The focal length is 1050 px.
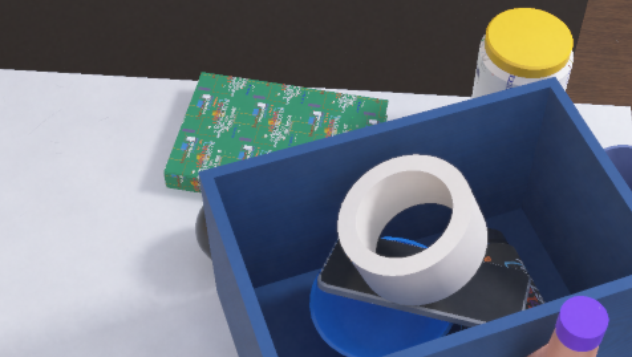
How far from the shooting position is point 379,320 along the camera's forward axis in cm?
87.4

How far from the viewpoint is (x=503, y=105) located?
842mm

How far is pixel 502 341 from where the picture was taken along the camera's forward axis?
72.1 centimetres

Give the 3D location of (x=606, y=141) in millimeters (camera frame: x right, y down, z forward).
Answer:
(288, -37, 1028)

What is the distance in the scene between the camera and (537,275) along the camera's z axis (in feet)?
3.051

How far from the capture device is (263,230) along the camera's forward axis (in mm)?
863

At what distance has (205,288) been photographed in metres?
0.930

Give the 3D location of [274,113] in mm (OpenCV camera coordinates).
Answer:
(-40, -63, 1024)

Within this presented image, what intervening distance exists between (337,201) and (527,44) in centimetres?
22.0

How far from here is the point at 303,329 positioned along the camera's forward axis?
2.953 feet

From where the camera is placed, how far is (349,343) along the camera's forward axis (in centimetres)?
85.8

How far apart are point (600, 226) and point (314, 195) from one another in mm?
230

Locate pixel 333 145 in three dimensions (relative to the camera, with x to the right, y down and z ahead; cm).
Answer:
(1.4, -2.5, 80.8)

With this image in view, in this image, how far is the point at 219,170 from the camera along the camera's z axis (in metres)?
0.794
